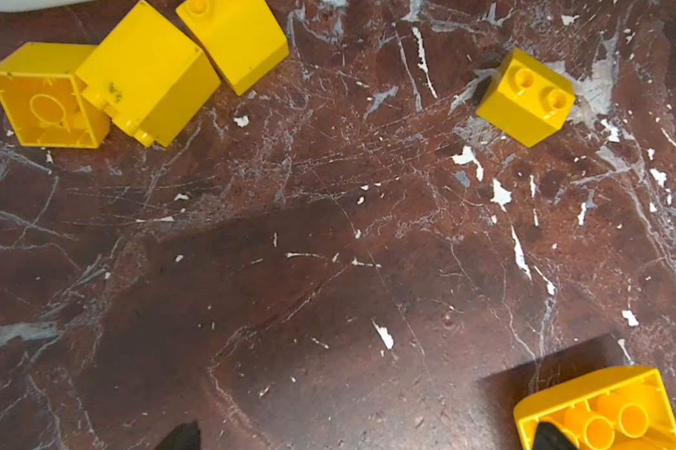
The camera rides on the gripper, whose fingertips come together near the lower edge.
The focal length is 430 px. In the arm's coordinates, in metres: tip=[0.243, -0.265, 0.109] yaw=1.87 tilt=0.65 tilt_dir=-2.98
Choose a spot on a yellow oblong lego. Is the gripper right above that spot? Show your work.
Yellow oblong lego: pixel (612, 421)
Going straight down, the gripper lands at: (339, 365)
Error right in the image ≈ 0.112 m
Error up in the image ≈ -0.019 m
Image right, in the arm's axes = (cos(yaw), sin(yaw)) = (cos(1.87), sin(1.87)) = (-0.295, 0.956)
Image up, in the arm's axes = (-sin(yaw), cos(yaw)) = (-0.956, -0.295)
Move = error right × image right + error up × image up = 0.112 × (-0.295, 0.956) + (-0.019) × (-0.956, -0.295) = (-0.015, 0.113) m
New position = tip + move = (0.243, -0.265) + (-0.015, 0.113) = (0.228, -0.152) m
Distance to move = √((-0.015)² + 0.113²) = 0.114 m
Lined up (within 0.02 m)? 0.114 ≥ 0.02, so no
